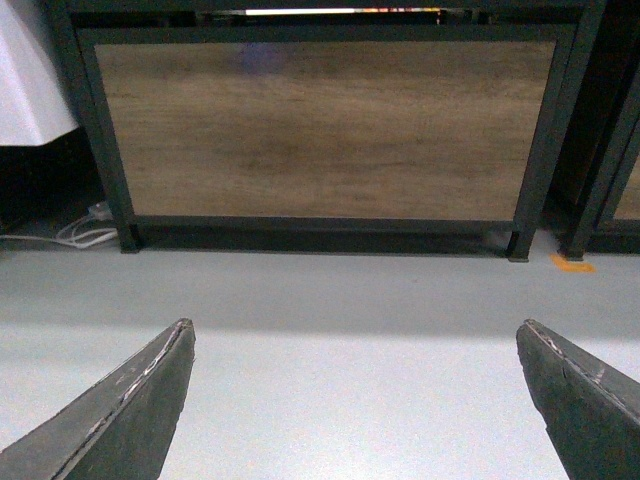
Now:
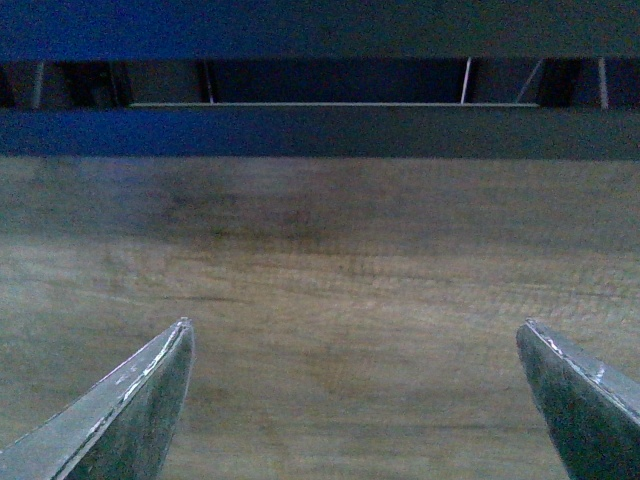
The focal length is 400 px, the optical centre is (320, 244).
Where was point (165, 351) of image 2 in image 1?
on the gripper
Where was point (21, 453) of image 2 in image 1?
on the gripper
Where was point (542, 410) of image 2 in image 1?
on the gripper
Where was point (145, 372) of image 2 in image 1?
on the gripper
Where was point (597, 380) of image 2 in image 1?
on the gripper
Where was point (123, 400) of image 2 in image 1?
on the gripper
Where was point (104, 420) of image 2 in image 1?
on the gripper
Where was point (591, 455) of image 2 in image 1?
on the gripper
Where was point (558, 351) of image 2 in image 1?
on the gripper
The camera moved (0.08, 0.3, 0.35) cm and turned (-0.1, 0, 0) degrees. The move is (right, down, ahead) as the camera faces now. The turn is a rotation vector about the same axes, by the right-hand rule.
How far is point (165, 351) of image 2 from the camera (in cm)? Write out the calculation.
Match in image 1: it moves with the camera, so can't triangulate
Depth ~ 8.4 cm
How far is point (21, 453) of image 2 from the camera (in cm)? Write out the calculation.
Match in image 1: it moves with the camera, so can't triangulate
Depth ~ 6.0 cm
